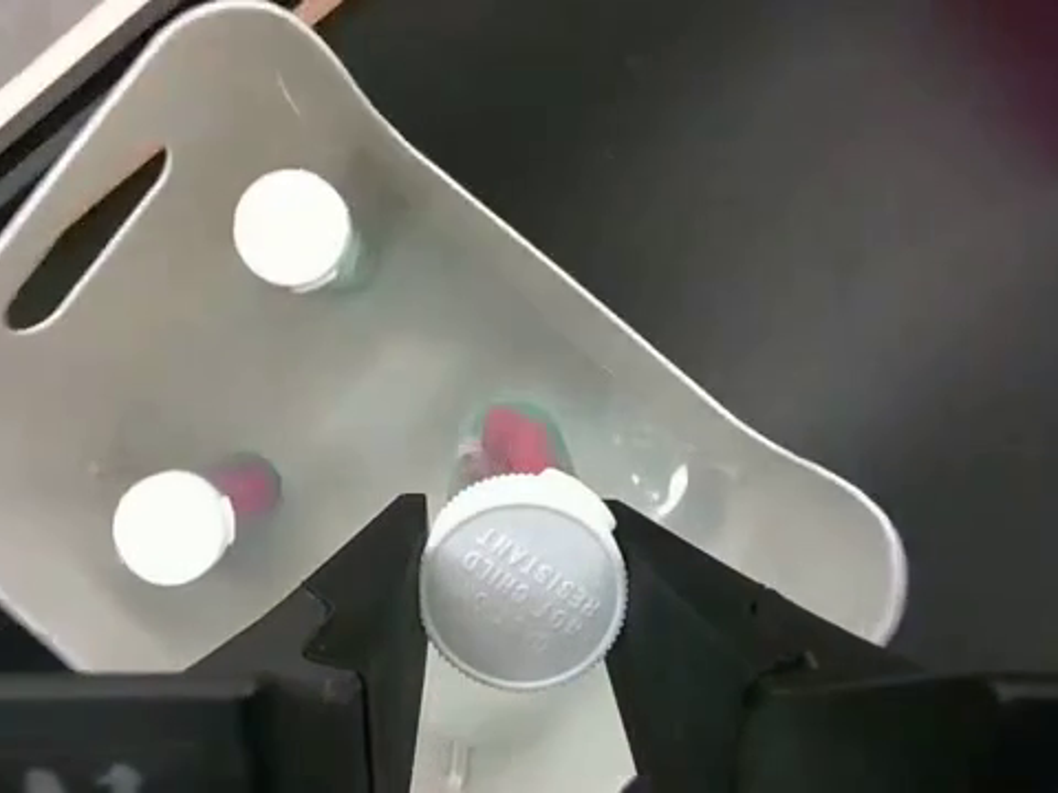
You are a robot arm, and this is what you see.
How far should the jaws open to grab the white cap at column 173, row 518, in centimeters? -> That'd be about 2.9cm.
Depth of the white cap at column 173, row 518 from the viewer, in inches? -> Around 7.0in.
